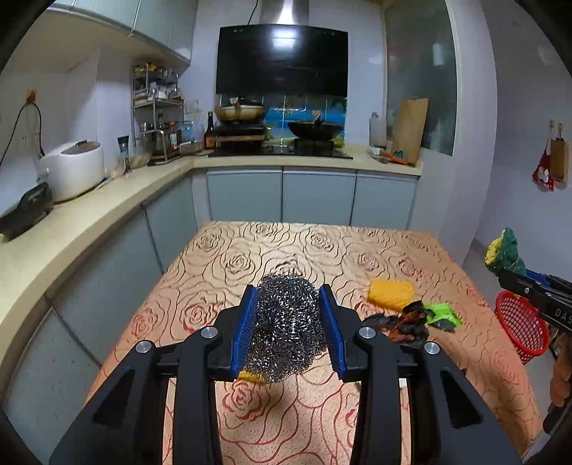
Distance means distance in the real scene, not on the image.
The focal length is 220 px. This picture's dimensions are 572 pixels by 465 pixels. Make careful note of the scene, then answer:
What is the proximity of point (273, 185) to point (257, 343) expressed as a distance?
958 millimetres

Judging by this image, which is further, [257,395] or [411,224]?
[411,224]

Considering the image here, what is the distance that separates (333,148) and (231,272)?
119.9 centimetres

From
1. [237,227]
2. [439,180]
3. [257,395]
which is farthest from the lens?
[439,180]

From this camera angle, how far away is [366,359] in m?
0.063

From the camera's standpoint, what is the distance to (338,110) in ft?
4.362

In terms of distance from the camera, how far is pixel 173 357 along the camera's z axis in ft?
0.211

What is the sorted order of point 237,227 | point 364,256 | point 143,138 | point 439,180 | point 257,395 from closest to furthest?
point 257,395 < point 364,256 < point 237,227 < point 439,180 < point 143,138

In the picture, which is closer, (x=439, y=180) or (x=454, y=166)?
(x=454, y=166)

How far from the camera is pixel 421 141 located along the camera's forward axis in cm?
93.7

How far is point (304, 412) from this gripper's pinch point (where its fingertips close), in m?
0.162

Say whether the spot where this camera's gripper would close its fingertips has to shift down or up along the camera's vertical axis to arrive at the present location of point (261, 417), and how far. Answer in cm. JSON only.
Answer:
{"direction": "down", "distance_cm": 15.5}

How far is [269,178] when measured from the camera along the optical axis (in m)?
1.003

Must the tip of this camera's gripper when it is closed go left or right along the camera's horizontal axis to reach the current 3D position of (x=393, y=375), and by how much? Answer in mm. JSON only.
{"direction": "right", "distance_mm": 33}

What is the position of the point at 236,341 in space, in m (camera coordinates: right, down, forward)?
(-0.018, 0.037, 0.073)

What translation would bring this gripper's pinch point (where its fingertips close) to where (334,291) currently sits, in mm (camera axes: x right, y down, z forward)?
(83, 55, 230)

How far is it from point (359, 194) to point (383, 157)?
30.5 centimetres

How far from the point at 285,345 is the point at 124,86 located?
1325 mm

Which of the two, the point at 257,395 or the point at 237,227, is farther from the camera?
the point at 237,227

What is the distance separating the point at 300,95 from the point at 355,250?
127.7 cm

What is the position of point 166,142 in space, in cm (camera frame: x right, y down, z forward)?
(-63.8, -51.0, 97.1)

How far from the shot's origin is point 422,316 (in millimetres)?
222

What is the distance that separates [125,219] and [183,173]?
1.525 feet

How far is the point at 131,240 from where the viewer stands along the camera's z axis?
19.95 inches

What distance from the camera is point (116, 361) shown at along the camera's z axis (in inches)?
7.78

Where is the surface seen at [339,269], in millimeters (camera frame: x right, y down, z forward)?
(103, 60, 416)

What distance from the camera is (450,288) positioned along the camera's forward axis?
13.68 inches
